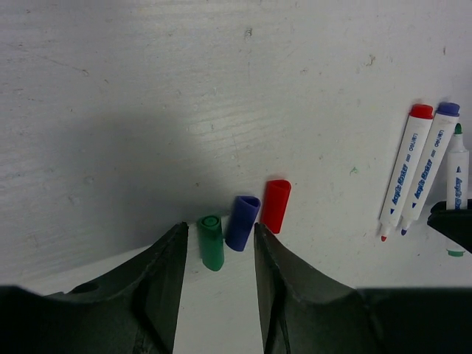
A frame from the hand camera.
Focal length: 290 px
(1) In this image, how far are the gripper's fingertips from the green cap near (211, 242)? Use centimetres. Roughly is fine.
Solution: 1 cm
